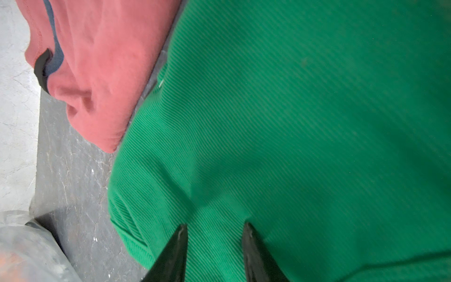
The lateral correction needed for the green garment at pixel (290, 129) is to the right.
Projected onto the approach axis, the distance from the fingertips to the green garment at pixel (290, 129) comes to 0.006 metres.
